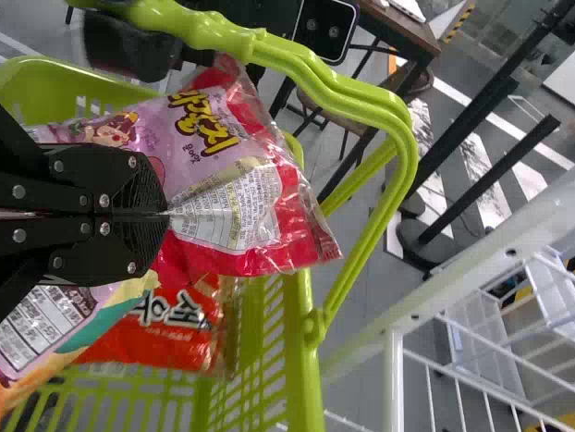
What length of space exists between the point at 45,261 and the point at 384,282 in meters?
1.747

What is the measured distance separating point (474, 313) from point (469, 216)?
1013mm

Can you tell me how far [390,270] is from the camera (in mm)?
1826

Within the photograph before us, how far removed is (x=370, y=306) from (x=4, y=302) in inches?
64.01

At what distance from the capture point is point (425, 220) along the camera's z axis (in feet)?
7.344

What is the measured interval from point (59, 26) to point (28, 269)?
2405mm

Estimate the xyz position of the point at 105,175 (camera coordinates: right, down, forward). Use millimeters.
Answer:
(-65, -15, 130)

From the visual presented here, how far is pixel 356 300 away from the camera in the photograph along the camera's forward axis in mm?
1608

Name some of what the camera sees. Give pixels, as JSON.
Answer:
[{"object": "pink snack bag", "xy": [207, 145]}]

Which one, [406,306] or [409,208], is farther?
[409,208]

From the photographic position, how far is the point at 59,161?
116 mm

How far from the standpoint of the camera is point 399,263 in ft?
6.184

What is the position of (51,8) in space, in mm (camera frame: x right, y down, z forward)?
(-1319, -1161, 2014)

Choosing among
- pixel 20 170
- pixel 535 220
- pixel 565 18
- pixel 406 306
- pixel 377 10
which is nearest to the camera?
pixel 20 170

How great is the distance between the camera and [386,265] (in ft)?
6.016

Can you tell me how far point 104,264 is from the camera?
0.134m

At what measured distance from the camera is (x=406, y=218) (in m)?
2.160

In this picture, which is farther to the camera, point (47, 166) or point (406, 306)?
point (406, 306)
